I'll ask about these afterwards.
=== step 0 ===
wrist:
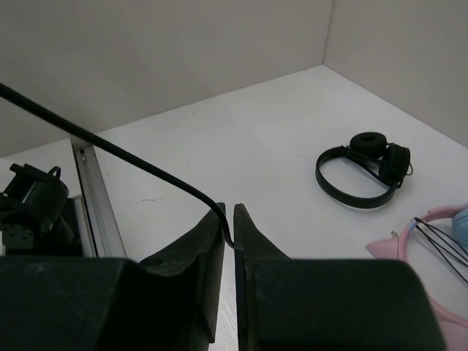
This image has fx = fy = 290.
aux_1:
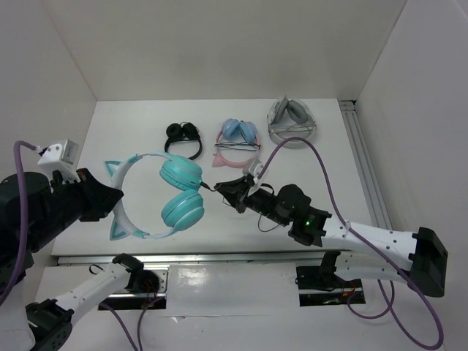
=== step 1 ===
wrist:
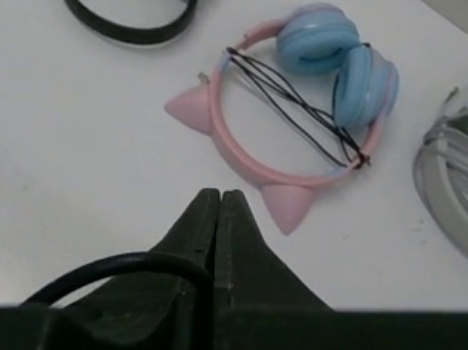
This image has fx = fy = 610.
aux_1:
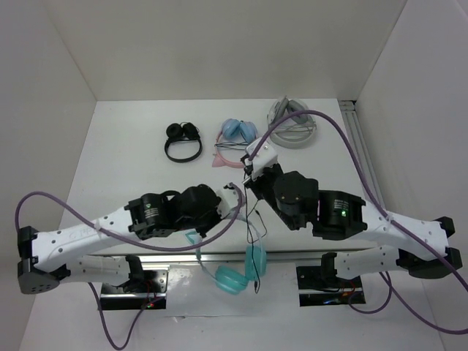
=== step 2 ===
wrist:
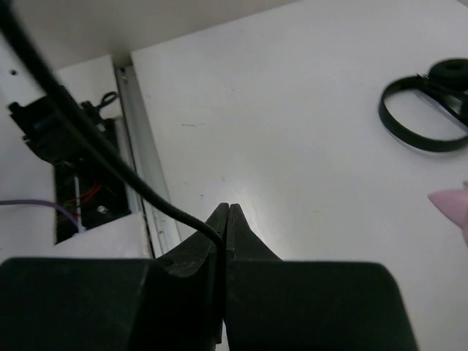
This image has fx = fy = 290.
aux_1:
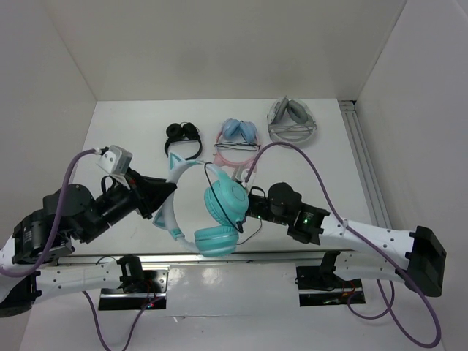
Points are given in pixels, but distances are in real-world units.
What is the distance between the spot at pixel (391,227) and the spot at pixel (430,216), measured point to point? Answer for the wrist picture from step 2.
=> About 2.1 in
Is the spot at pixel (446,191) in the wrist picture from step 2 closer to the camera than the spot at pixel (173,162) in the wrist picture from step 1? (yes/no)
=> Yes
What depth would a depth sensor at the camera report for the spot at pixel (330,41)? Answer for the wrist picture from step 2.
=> About 22.7 in
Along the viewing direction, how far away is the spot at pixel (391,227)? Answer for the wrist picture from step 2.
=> About 14.4 in
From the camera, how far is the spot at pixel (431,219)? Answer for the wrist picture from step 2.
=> About 14.4 in
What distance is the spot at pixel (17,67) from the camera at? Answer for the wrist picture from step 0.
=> About 20.2 in
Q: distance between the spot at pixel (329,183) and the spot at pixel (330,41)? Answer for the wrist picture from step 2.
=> About 13.2 in
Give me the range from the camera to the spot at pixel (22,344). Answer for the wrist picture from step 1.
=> About 1.3 in
